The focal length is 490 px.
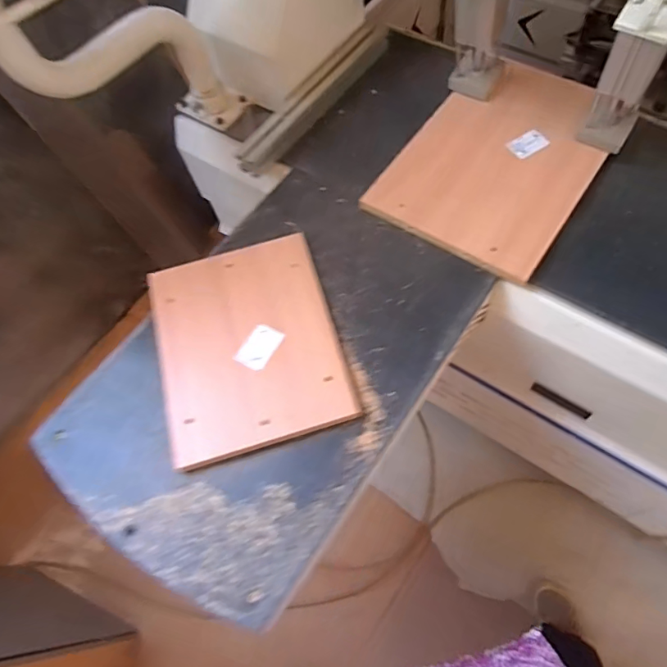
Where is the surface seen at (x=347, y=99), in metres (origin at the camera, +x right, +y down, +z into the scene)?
(0.030, -0.425, 0.915)

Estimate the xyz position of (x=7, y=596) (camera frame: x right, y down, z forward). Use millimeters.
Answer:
(-811, 663, 1277)

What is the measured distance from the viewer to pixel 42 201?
127.9 centimetres

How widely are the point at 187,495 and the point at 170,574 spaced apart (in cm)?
8.9

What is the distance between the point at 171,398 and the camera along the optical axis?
661 millimetres

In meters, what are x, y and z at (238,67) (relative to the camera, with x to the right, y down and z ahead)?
(-0.162, -0.463, 0.893)

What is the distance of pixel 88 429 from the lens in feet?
2.212

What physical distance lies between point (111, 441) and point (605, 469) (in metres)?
0.999

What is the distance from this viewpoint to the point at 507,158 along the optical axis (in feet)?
2.620

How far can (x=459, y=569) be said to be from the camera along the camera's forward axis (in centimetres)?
130.5

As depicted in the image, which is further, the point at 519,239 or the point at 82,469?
the point at 519,239

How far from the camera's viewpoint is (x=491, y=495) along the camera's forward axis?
4.367ft

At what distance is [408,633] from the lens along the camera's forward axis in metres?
1.275

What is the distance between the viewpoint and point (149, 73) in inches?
51.36

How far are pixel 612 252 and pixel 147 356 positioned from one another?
69.7cm

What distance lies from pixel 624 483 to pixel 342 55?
106.5 centimetres

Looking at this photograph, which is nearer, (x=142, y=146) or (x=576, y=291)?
(x=576, y=291)

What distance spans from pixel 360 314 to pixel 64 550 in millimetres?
1204

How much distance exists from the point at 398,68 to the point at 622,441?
2.623 feet

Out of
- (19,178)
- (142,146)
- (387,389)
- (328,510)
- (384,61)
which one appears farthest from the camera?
(142,146)

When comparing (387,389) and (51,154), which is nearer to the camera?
(387,389)

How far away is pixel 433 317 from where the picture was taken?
69.8 centimetres

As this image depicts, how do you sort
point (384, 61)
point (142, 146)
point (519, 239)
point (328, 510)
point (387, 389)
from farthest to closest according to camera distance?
1. point (142, 146)
2. point (384, 61)
3. point (519, 239)
4. point (387, 389)
5. point (328, 510)
